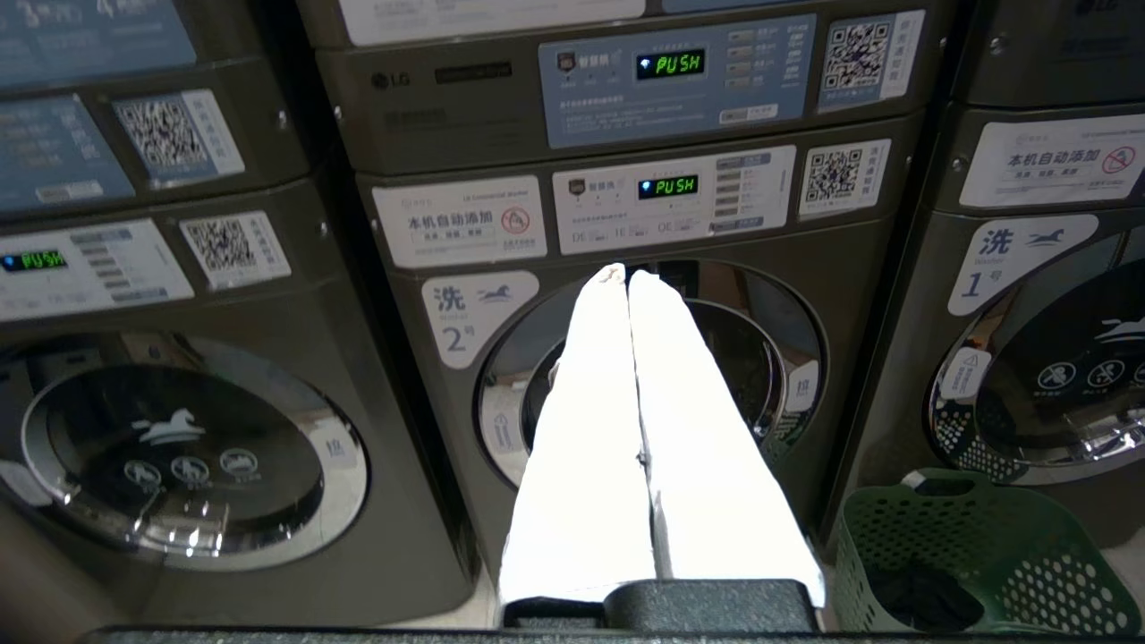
Q1. Longest side of the washer label located at [662, 202] — how long? Measure in mm. Just the number.
A1. 277

Q2. So which is further, the green laundry basket or the washer label located at [662, 202]?
A2. green laundry basket

Q3. dist the washer label located at [662, 202] to the green laundry basket located at [996, 535]? Measure in mm. Just the number.
A3. 978

